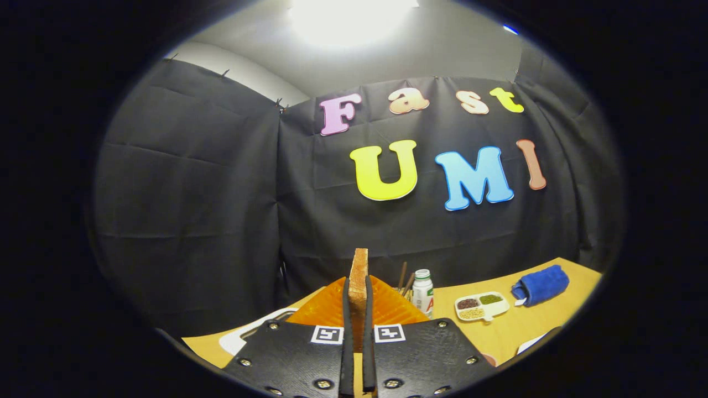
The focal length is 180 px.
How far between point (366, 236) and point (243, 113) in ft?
3.374

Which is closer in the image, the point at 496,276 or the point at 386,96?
the point at 496,276

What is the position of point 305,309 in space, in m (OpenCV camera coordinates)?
(-0.032, 0.071, 0.088)

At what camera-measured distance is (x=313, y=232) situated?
863 mm

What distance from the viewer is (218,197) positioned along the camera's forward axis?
0.627m

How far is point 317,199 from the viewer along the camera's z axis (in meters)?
0.878

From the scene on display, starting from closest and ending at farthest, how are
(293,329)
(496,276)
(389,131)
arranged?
1. (293,329)
2. (496,276)
3. (389,131)

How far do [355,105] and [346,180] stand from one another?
533mm

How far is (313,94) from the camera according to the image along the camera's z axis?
1.784 metres

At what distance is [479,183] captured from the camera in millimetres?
662

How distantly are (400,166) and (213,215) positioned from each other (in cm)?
87.3

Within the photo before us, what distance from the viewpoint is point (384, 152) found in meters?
0.813

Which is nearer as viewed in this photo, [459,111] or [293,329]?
[293,329]

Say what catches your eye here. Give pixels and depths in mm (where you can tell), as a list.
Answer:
- wooden table (498, 331)
- orange tray (326, 309): 90 mm
- small white bottle (423, 291): 371 mm
- rolled blue towel (541, 284)

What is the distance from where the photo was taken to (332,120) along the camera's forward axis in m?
0.918

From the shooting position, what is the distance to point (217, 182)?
62.4 cm

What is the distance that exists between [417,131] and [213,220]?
1049 mm

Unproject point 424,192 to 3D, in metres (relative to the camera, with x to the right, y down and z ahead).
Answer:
(0.276, -0.068, 0.739)
